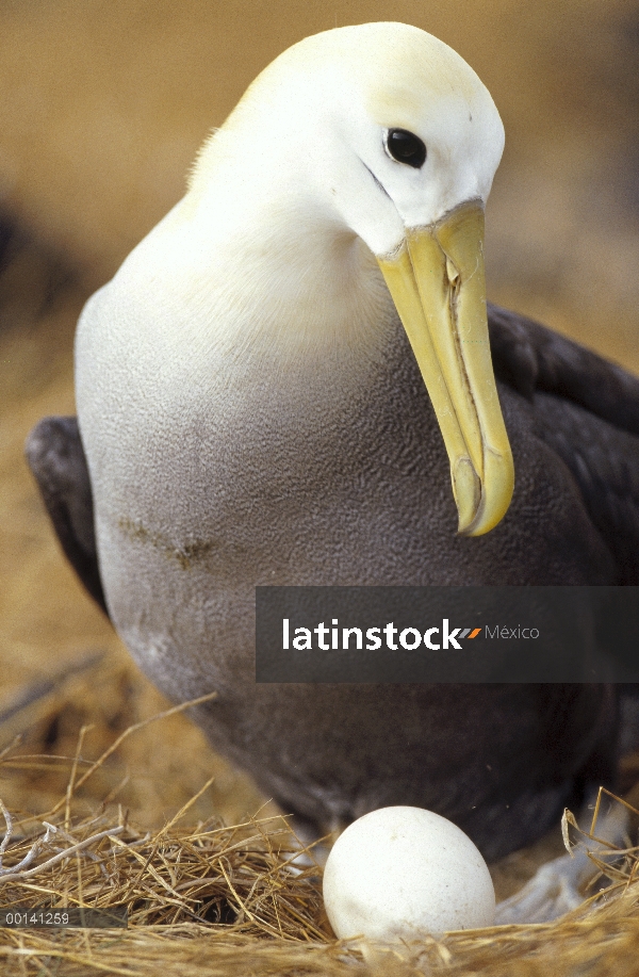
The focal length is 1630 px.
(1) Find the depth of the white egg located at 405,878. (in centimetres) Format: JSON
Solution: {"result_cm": 70.8}
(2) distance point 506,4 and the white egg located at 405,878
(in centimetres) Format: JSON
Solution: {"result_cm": 45.7}
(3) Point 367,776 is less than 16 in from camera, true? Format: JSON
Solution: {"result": false}
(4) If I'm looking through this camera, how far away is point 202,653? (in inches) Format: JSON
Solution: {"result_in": 34.4}
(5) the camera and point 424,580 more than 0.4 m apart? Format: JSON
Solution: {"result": true}
